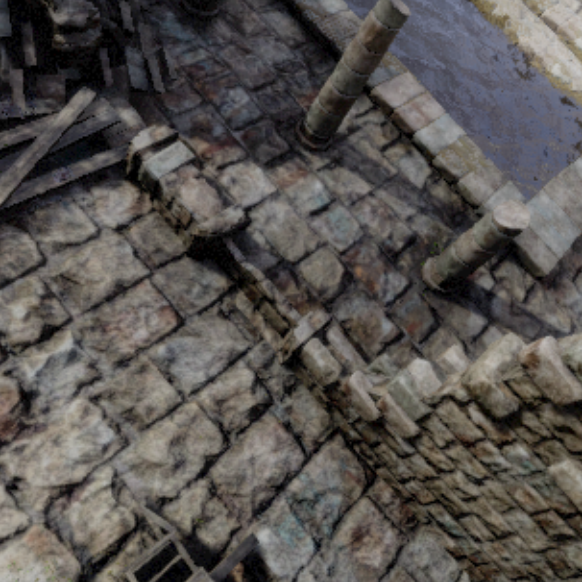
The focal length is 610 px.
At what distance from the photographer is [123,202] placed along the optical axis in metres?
9.27

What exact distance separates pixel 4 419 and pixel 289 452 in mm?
3382

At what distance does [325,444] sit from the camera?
8869mm

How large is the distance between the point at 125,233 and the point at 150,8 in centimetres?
480

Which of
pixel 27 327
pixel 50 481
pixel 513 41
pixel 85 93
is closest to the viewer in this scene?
pixel 50 481

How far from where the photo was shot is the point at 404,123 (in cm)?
1186

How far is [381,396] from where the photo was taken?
26.1 feet

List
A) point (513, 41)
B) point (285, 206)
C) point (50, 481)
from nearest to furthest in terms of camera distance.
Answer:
point (50, 481), point (285, 206), point (513, 41)

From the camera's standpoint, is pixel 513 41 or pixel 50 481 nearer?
pixel 50 481

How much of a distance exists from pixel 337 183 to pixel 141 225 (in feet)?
11.6

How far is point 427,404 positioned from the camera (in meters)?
7.37

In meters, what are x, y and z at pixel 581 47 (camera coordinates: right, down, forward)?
(8.62, -7.24, 16.49)

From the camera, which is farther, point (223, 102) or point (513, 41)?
point (513, 41)

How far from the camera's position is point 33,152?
8837 mm

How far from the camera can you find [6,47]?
29.9 ft

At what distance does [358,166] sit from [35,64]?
547 cm

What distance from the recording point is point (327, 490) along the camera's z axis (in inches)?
339

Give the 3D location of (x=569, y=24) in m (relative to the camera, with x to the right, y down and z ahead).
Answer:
(8.47, -8.12, 16.82)

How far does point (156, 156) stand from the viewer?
897cm

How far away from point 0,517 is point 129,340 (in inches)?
89.2

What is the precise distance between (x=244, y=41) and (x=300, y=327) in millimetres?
6203

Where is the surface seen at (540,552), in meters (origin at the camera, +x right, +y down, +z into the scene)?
(2.96, 3.02, 7.40)
